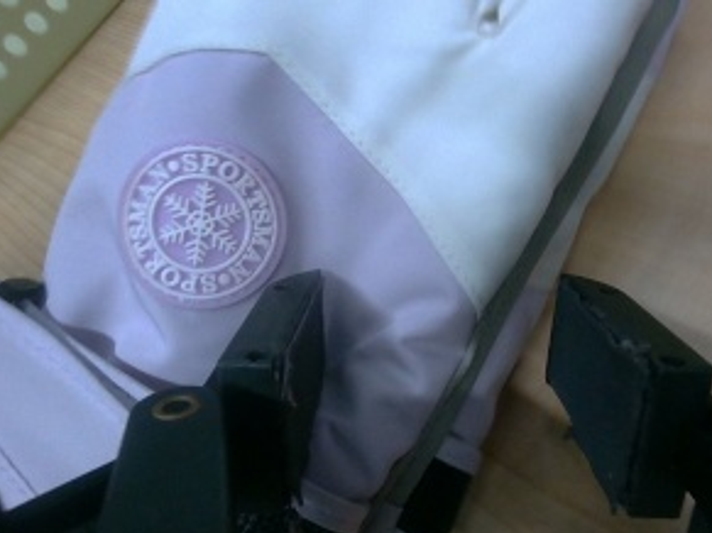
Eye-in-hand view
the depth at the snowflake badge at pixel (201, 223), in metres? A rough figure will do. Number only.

0.10

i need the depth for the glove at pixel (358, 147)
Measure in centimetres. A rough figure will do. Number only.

10

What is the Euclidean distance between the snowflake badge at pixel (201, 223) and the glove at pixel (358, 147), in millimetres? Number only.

31

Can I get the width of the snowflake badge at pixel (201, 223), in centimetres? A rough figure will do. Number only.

3

